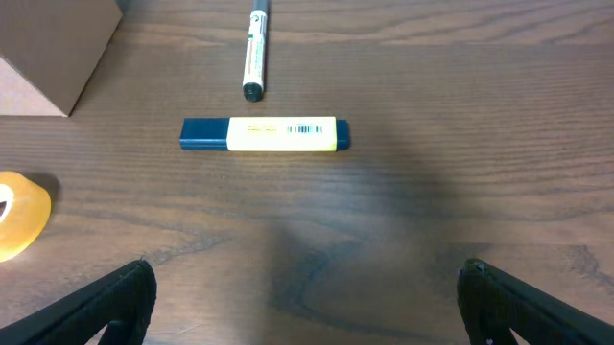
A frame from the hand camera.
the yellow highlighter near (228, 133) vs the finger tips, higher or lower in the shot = higher
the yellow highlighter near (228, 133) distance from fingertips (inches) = 5.7
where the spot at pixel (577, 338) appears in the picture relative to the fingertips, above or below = below
